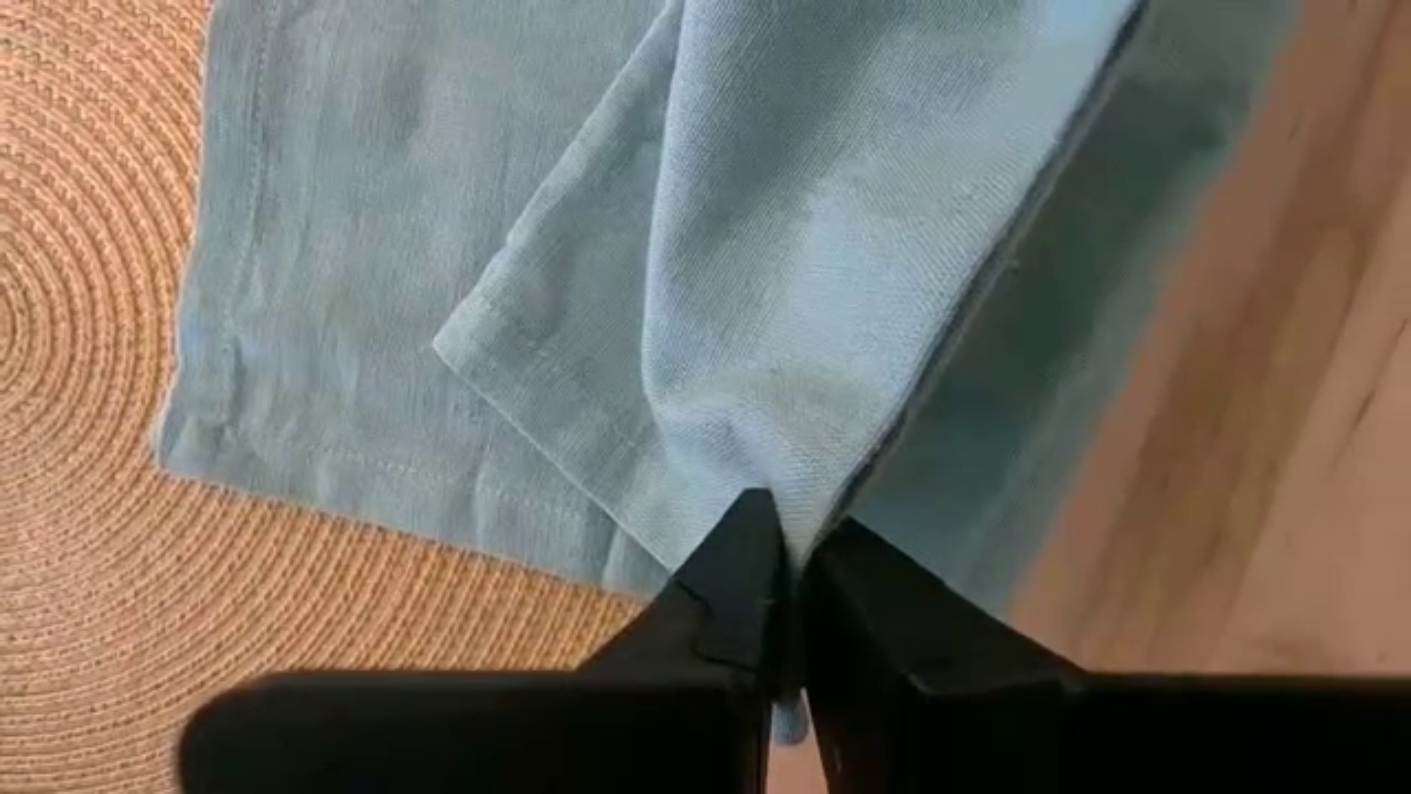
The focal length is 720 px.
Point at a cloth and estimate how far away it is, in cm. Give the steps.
Location: (609, 234)
Edges: (184, 296), (1147, 296)
Size in pixels = 1147 - 184 = 963 px
Physical size: about 21.5 cm
Distance = focal length * physical size / size in pixels = 720 * 21.5 / 963 = 16.1 cm
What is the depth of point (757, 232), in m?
0.135
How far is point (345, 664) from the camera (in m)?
0.171
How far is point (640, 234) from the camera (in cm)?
15.3
